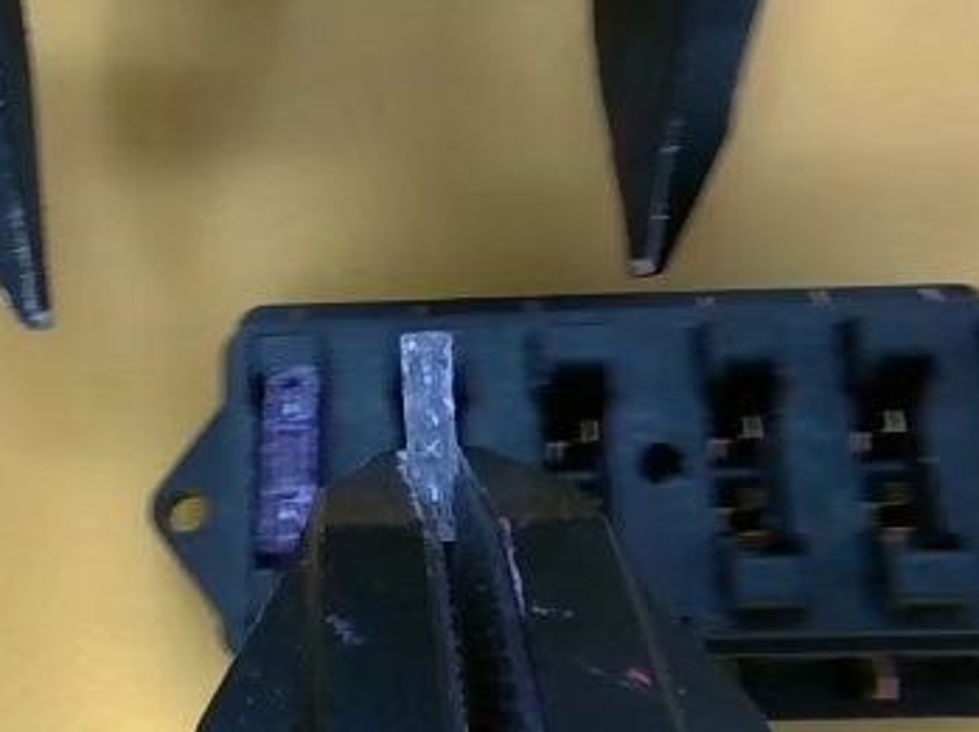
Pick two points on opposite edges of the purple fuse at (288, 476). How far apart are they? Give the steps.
Real size ~ 1.9 cm
Edge pixels: (286, 557), (291, 369)
Size in the image = sqrt((291 - 286)**2 + (557 - 369)**2) = 188 px
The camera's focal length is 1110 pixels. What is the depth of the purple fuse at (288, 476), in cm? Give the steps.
Depth = focal length * real size / size in the image = 1110 * 1.9 / 188 = 11.2 cm
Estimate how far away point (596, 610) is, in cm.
7.0
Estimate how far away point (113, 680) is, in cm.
13.3
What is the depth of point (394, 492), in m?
0.090
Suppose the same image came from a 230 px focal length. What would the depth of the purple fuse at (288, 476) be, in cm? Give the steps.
Depth = focal length * real size / size in the image = 230 * 1.9 / 188 = 2.3 cm
